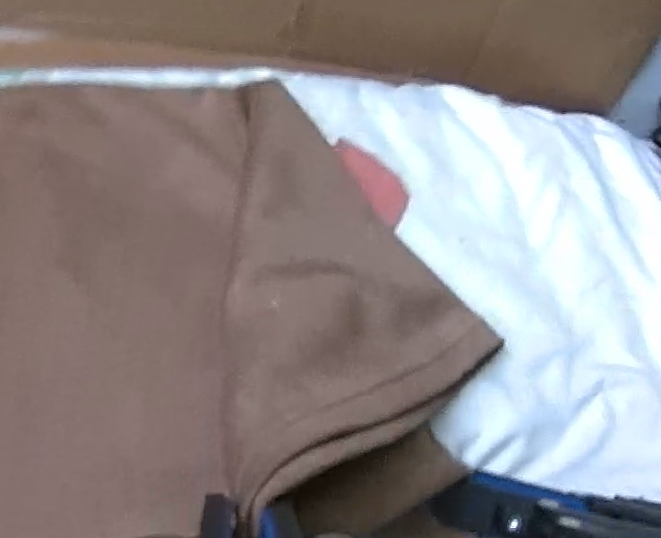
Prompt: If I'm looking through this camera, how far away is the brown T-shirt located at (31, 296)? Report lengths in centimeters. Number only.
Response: 23.3

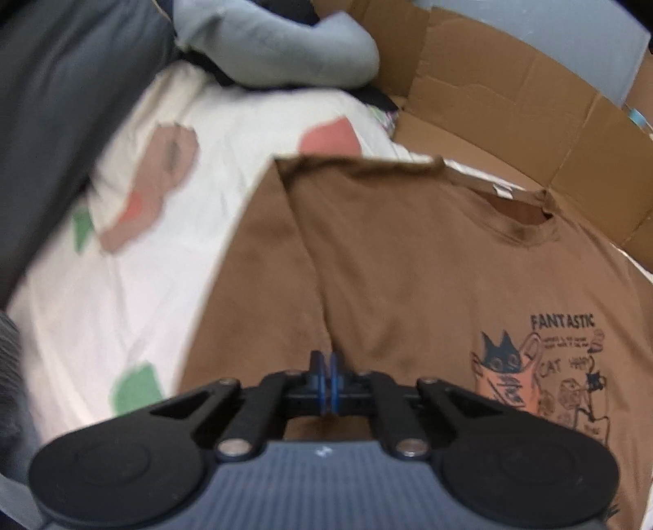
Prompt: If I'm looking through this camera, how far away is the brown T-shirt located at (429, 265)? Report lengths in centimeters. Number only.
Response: 23.7

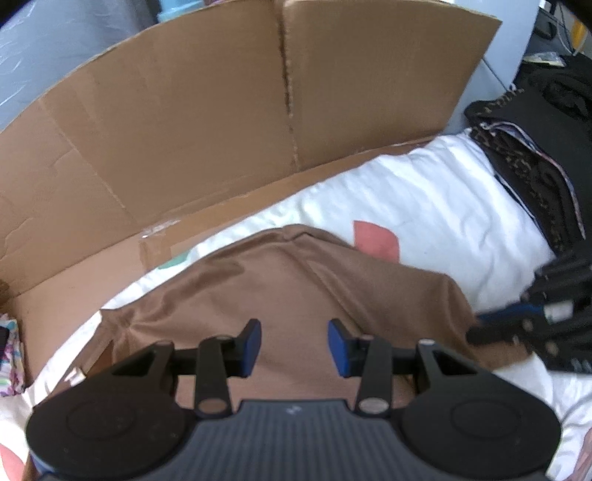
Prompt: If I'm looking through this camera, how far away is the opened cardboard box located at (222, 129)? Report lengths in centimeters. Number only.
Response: 21.9

